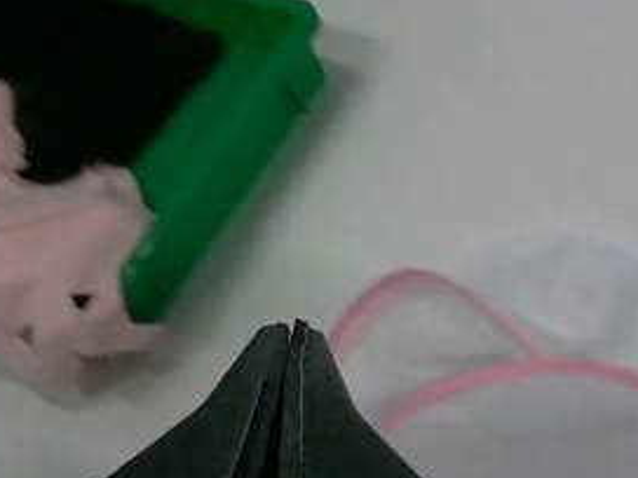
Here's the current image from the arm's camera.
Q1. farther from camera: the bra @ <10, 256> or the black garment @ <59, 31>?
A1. black garment

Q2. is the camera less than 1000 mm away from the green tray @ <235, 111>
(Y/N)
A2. Y

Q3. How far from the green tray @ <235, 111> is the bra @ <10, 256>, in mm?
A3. 158

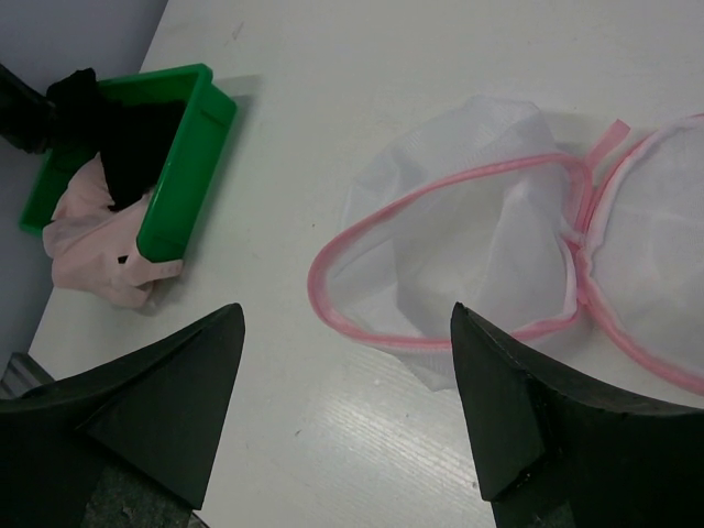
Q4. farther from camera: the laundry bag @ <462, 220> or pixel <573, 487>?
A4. laundry bag @ <462, 220>

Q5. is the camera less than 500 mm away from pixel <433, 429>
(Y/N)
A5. Y

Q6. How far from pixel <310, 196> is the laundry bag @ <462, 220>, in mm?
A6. 159

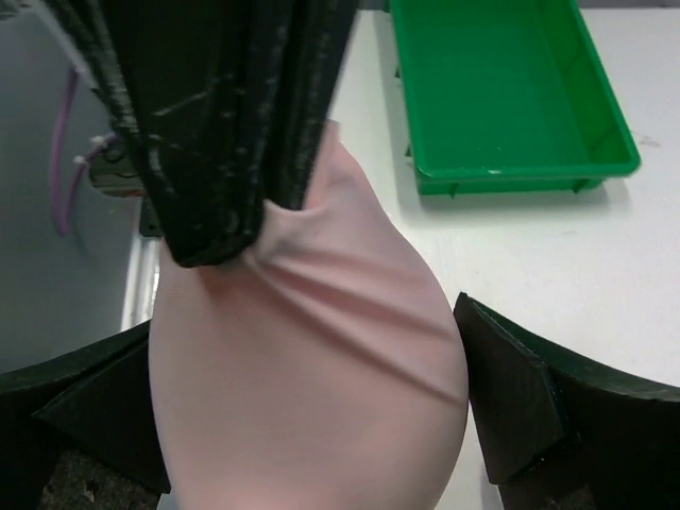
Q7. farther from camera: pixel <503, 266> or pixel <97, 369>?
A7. pixel <503, 266>

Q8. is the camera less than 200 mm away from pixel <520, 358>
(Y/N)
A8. Y

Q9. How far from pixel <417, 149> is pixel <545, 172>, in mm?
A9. 136

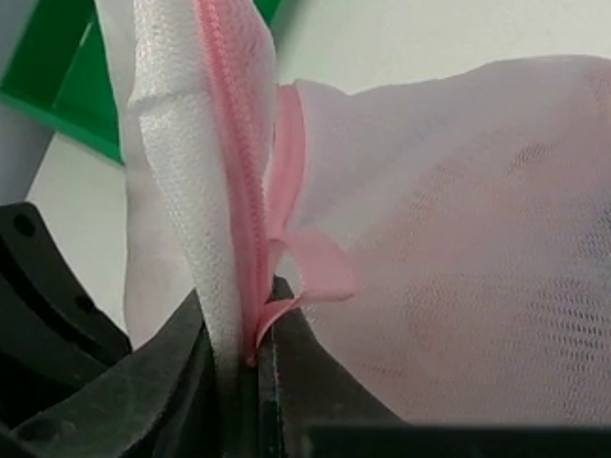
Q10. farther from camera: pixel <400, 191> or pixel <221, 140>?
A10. pixel <400, 191>

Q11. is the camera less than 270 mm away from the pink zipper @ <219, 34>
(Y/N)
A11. Y

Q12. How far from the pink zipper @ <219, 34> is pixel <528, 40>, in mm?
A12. 280

